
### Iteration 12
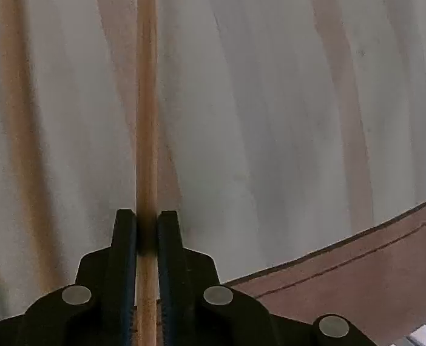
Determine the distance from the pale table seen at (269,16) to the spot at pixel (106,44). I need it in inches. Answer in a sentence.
Going straight from the pale table seen at (269,16) to the spot at pixel (106,44) covers 2.4 in.


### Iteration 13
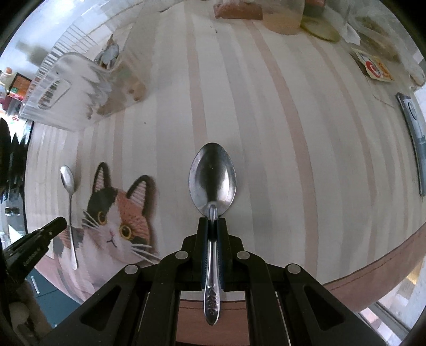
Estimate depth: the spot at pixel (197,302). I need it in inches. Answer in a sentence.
The camera depth at the spot at pixel (197,302) is 5.2 in.

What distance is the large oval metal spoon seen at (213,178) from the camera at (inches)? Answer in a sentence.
From the lens, the large oval metal spoon seen at (213,178) is about 4.8 in away.

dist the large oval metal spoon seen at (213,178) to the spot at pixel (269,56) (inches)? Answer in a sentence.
The large oval metal spoon seen at (213,178) and the spot at pixel (269,56) are 5.9 in apart.

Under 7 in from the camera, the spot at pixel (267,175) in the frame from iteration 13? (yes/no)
yes

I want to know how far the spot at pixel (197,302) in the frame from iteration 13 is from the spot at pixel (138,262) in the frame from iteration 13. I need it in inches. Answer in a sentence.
Taking depth into account, the spot at pixel (197,302) in the frame from iteration 13 and the spot at pixel (138,262) in the frame from iteration 13 are 2.9 in apart.

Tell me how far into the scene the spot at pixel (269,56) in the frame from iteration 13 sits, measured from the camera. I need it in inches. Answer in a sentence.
From the lens, the spot at pixel (269,56) in the frame from iteration 13 is about 5.3 in away.

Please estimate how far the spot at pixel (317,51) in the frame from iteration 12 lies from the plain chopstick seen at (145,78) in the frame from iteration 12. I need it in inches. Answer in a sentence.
The estimated distance from the plain chopstick seen at (145,78) in the frame from iteration 12 to the spot at pixel (317,51) in the frame from iteration 12 is 2.7 in.

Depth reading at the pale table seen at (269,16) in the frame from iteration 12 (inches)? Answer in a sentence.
The distance between the camera and the pale table seen at (269,16) in the frame from iteration 12 comes out to 5.1 in.

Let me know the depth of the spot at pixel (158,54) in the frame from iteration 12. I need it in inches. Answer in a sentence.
The camera depth at the spot at pixel (158,54) in the frame from iteration 12 is 4.8 in.

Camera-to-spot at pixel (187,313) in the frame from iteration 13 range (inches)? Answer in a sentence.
The range from the camera to the spot at pixel (187,313) in the frame from iteration 13 is 5.3 in.

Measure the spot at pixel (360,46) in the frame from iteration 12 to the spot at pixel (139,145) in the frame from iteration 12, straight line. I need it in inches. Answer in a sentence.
Between the spot at pixel (360,46) in the frame from iteration 12 and the spot at pixel (139,145) in the frame from iteration 12, the distance is 3.9 in.

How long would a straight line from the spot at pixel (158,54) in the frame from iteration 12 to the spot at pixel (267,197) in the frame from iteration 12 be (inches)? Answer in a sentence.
Between the spot at pixel (158,54) in the frame from iteration 12 and the spot at pixel (267,197) in the frame from iteration 12, the distance is 2.6 in.

